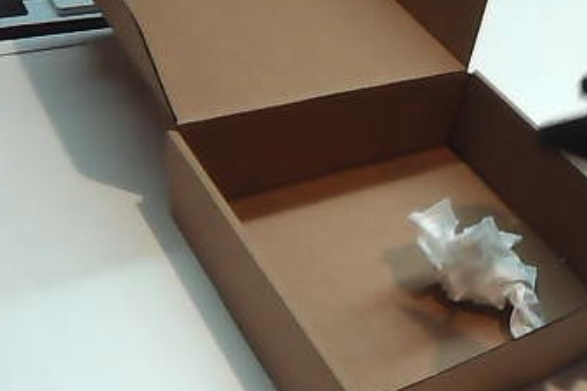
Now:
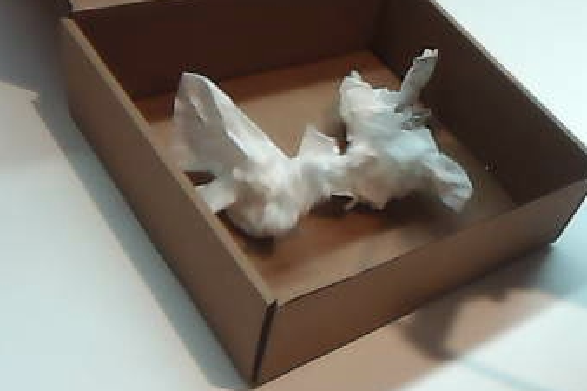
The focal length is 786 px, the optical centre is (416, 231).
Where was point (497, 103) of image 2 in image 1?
[573, 198]
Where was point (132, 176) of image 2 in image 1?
[227, 275]
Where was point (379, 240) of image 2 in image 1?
[462, 338]
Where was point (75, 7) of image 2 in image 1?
[180, 120]
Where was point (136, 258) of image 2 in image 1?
[228, 352]
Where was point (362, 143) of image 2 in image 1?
[441, 242]
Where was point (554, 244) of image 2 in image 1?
out of view
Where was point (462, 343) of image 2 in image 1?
out of view
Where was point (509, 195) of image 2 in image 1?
out of view
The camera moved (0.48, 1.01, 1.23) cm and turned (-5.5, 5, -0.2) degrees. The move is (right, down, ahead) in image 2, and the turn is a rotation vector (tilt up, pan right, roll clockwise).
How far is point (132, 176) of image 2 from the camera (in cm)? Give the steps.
Same point in image 1: (227, 275)
Lens distortion: small
With the camera's turn undone = (227, 275) rotated by (5.5, -5, 0.2) degrees = (153, 199)
Parallax in y = 199 - 176 = 23 px
Pixels from centre = 199 - 231 = -32 px
Depth = (focal length · move down - pixels from centre · move ahead) / parallax = (786 · 1.01 - (-32) · 1.23) / 23 = (793.86 - (-39.36)) / 23 = 833.22 / 23 = 36.2 cm
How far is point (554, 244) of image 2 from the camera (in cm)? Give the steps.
Same point in image 1: out of view, so can't triangulate
Depth by eye ≈ 45.3 cm
